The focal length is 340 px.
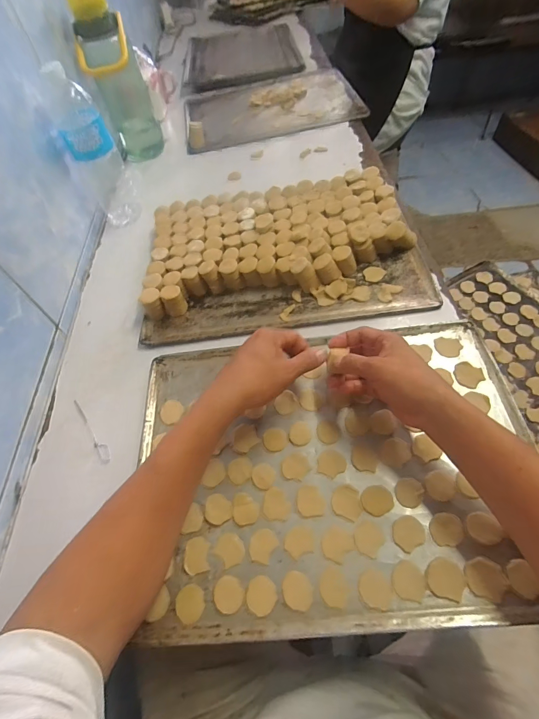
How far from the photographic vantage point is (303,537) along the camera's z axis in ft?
1.178

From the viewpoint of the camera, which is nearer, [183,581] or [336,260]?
[183,581]

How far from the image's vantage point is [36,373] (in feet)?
1.598

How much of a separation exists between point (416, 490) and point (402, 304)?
0.867 ft

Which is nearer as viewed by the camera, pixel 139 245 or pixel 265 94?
pixel 139 245

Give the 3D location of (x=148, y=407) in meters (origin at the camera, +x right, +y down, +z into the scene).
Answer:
(-0.163, 0.064, 0.465)

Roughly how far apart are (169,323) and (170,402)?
13.8cm

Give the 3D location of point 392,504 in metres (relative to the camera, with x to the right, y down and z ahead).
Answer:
(0.129, 0.153, 0.363)

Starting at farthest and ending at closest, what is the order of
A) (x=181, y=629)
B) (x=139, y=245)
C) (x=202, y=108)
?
(x=202, y=108), (x=139, y=245), (x=181, y=629)

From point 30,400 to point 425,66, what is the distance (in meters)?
1.474

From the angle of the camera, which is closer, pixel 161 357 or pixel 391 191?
pixel 161 357

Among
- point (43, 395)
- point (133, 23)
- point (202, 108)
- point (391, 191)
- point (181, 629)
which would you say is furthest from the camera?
point (133, 23)

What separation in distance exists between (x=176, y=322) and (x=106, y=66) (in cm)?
60.5

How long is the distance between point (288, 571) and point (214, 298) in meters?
0.398

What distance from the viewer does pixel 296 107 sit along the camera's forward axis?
3.060ft

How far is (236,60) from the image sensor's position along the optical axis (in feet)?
3.494

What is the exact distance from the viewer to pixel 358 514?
363 millimetres

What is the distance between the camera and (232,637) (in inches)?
12.48

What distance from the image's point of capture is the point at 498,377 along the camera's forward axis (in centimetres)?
42.7

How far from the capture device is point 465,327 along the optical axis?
0.467m

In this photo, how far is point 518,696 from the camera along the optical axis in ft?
1.342

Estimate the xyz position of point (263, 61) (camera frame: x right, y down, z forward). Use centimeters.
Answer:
(-1.8, -94.3, 108.8)

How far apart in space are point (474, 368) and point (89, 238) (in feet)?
2.329
